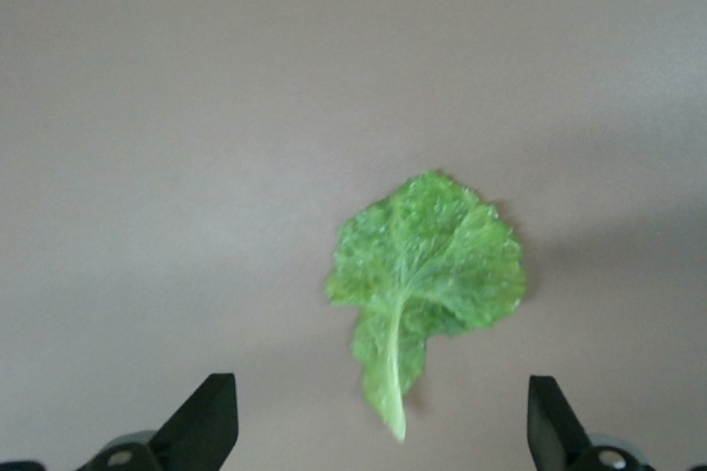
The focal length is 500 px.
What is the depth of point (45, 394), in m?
0.374
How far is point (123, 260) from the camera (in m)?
0.360
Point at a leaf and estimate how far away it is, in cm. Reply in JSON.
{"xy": [427, 260], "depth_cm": 32.3}
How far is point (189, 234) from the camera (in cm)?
35.4
